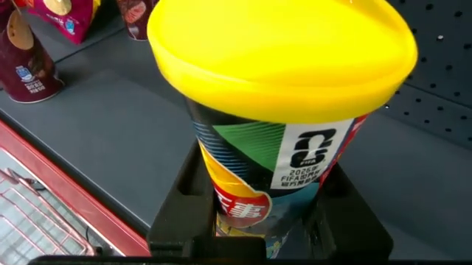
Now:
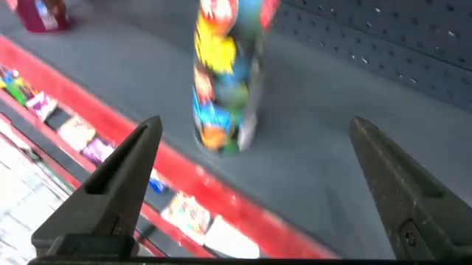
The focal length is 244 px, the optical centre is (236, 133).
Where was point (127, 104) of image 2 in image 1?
[127, 199]
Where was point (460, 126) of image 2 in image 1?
out of view
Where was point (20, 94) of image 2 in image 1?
hidden
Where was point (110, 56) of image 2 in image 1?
[107, 125]
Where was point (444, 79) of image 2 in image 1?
out of view
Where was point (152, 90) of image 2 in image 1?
[157, 174]
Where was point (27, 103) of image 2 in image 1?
hidden
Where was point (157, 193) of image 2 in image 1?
hidden
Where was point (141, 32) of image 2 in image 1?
[143, 87]
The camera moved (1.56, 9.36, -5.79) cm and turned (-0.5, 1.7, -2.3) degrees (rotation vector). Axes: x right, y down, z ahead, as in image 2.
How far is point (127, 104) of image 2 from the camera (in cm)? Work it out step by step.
Match in image 1: (127, 199)
Lens distortion: small
Without the rotation = (127, 199) rotated by (0.5, -1.7, 2.3) degrees = (116, 193)
Shift in y = 193 - 104 = 89 px
Pixels from centre = 193 - 133 = 60 px
Depth = (focal length * move down - pixels from centre * move ahead) / shift = (244 * 9.36 - 60 * (-5.79)) / 89 = (2283.84 - (-347.4)) / 89 = 2631.24 / 89 = 29.6 cm
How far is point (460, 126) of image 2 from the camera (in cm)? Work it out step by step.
Match in image 1: out of view, so can't triangulate
Estimated depth ~ 33.6 cm
